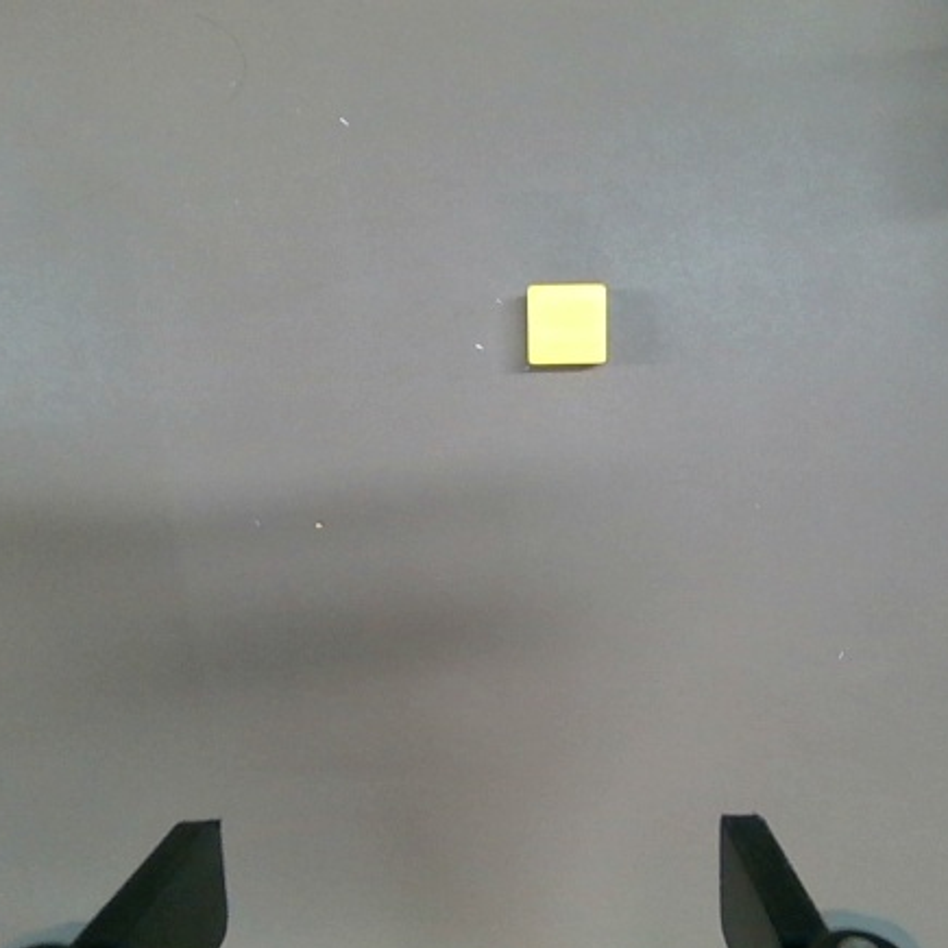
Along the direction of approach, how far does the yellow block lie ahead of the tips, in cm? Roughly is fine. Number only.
39
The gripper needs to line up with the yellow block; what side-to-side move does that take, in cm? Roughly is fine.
right: 4
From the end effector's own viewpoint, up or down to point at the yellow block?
up
